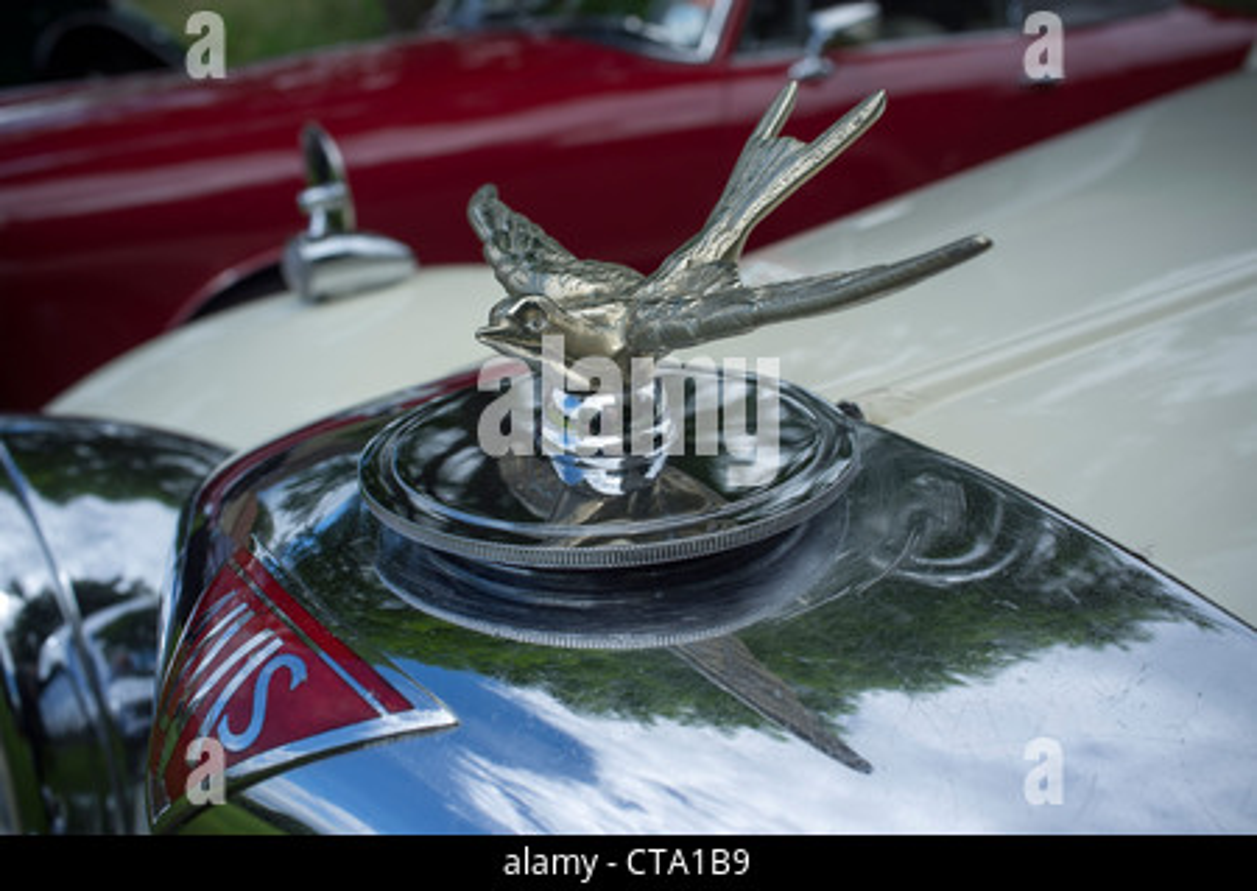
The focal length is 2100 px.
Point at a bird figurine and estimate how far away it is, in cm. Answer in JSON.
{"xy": [688, 272], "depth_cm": 45.7}
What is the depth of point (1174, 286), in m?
0.544
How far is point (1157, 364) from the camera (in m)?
0.510
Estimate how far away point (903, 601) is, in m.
0.428
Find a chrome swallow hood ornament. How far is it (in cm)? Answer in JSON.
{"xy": [629, 398], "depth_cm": 44.9}
